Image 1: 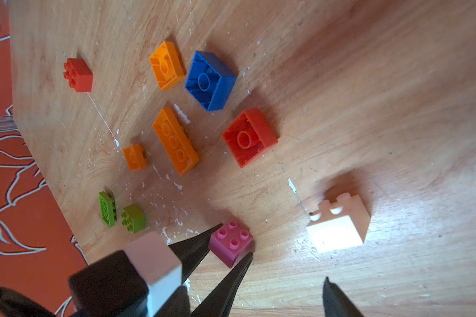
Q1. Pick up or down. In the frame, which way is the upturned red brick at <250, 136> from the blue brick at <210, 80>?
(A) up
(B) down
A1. B

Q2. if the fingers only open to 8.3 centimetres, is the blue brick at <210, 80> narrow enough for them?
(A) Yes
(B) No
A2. A

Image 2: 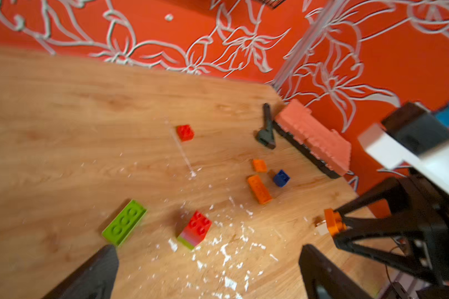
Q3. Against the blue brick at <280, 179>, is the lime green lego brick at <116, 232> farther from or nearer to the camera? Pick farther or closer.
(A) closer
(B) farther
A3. A

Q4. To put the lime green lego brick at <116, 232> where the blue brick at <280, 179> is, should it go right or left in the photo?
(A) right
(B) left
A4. A

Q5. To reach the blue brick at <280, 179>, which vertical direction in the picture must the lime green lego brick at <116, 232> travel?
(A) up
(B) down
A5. A

